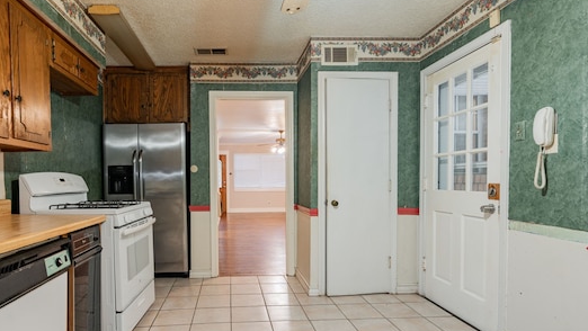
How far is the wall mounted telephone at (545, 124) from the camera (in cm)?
180.6
